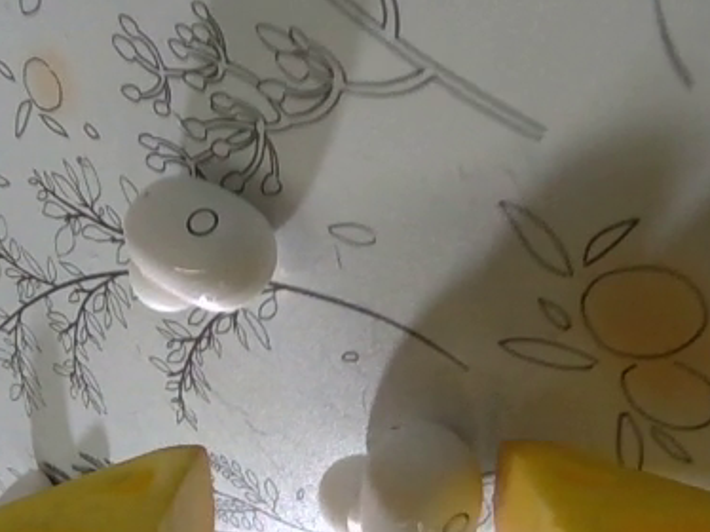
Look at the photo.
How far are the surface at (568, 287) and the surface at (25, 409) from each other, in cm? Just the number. 14
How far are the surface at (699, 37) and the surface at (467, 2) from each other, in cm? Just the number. 2
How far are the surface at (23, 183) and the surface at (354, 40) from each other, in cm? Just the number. 8
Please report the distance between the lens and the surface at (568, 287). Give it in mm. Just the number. 82
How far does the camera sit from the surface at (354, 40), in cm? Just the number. 8
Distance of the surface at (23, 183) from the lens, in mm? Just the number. 130
